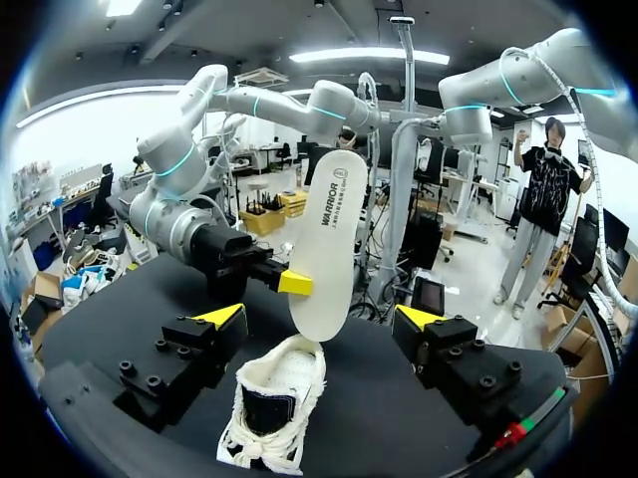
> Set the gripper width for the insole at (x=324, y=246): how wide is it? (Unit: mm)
My estimate is 68 millimetres.
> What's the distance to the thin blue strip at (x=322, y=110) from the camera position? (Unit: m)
Maybe 0.512 metres.
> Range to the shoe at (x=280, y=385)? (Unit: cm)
The camera is 24.1 centimetres from the shoe at (x=280, y=385).
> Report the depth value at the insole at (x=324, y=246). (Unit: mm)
The insole at (x=324, y=246) sits about 244 millimetres away.
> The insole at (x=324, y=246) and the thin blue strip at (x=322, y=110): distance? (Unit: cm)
It comes to 44.6 centimetres.
